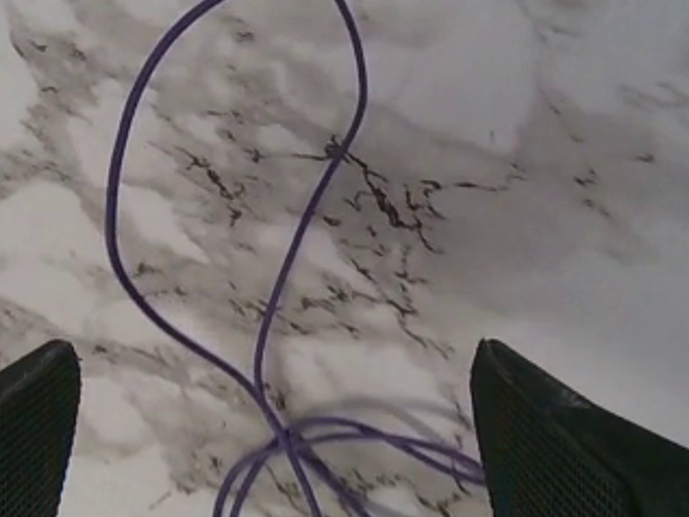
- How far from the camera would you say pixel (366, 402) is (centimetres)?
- Around 20.0 cm
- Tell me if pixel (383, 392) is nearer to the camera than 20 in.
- Yes
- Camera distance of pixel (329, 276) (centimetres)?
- Around 20.2 cm
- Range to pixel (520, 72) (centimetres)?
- Around 20.1 cm
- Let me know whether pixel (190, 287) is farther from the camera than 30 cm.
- No
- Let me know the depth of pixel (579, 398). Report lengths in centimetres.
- Around 11.8 cm
